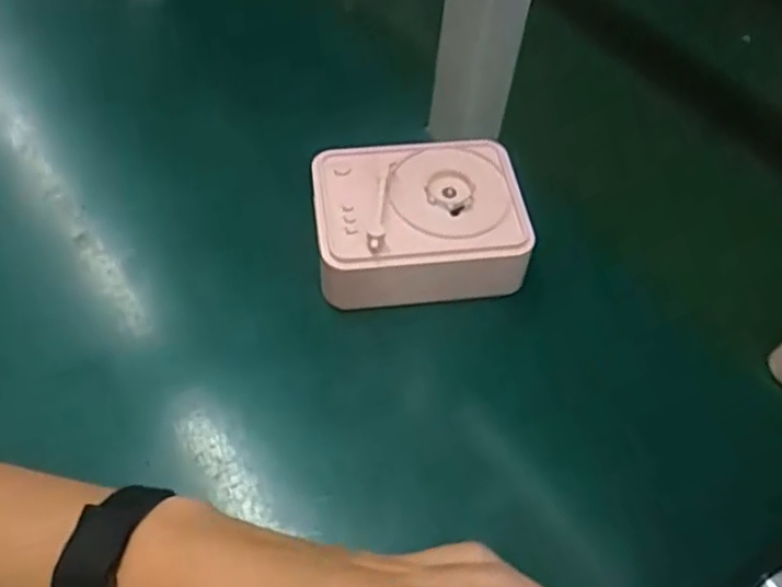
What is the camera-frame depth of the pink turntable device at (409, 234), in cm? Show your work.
Edges: (316, 229), (533, 229)
Actual size across the view ≈ 13.7 cm
Size in pixels = 533 − 316 = 217 px
Focal length ≈ 720 px
Distance = focal length × actual size ÷ size in pixels = 720 × 13.7 ÷ 217 = 45.5 cm
